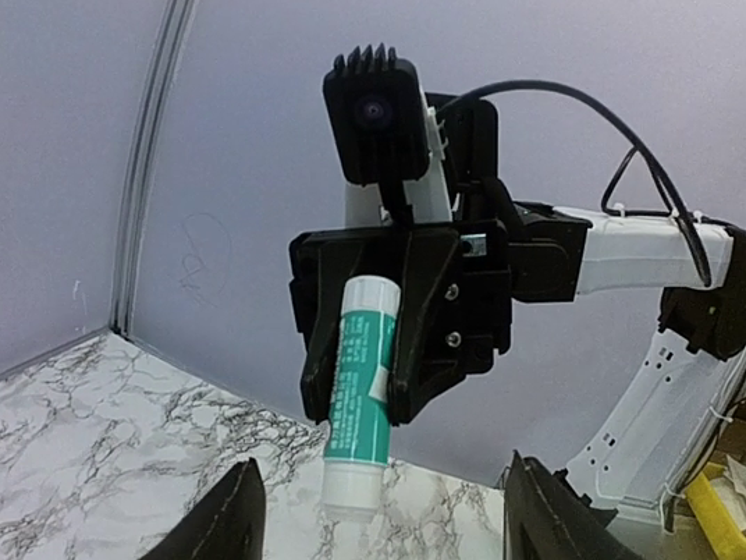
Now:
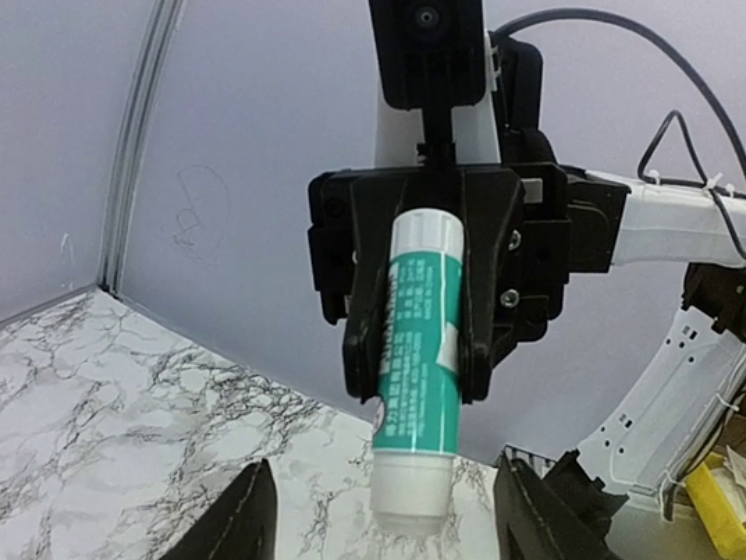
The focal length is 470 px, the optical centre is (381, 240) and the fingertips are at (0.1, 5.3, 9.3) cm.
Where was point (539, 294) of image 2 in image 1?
[484, 334]
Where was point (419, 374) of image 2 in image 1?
[355, 403]
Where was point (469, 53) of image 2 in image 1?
[410, 138]
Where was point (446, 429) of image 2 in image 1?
[377, 445]
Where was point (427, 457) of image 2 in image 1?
[362, 465]
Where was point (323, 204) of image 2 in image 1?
[300, 262]
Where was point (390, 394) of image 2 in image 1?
[334, 418]
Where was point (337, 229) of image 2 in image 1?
[312, 282]
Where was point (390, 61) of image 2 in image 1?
[345, 147]
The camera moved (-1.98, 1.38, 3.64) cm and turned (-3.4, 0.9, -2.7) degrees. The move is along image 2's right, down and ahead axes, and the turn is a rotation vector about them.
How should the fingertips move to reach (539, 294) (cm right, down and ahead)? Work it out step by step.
In image 1: (484, 334)
Lens distortion: small
Corrected for the turn = (484, 334) rotated by (3.4, -0.9, 2.7) degrees = (471, 310)
Parallax in x = 471 - 539 = -68 px
Pixels from centre = 471 - 381 = 90 px
Depth = (focal length * move right - pixels from centre * move ahead) / parallax = (470 * (-1.98) - 90 * 3.64) / (-68) = (-930.6 - 327.6) / (-68) = -1258.2 / (-68) = 18.5 cm
Right of the camera: about 6.5 cm
Down from the camera: about 2.2 cm
Offset = (right, down, depth) - fingertips = (6.5, 2.2, 18.5) - (0.1, 5.3, 9.3) = (6.4, -3.1, 9.2) cm
Is that point where the fingertips would close? no
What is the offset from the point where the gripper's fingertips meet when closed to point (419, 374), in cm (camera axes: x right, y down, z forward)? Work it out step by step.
In image 1: (355, 403)
Lens distortion: small
Corrected for the turn = (355, 403) rotated by (3.4, -0.9, 2.7) degrees = (341, 371)
Parallax in x = 341 - 419 = -78 px
Pixels from centre = 341 - 381 = -40 px
Depth = (focal length * move right - pixels from centre * move ahead) / parallax = (470 * (-1.98) - (-40) * 3.64) / (-78) = (-930.6 - (-145.6)) / (-78) = -785 / (-78) = 10.1 cm
Right of the camera = (x - centre x) * depth / focal length = (419 - 381) * 10.1 / 470 = 0.8 cm
Down from the camera = (y - centre y) * depth / focal length = (374 - 240) * 10.1 / 470 = 2.9 cm
Offset = (right, down, depth) - fingertips = (0.8, 2.9, 10.1) - (0.1, 5.3, 9.3) = (0.7, -2.4, 0.8) cm
Is that point where the fingertips would close? no
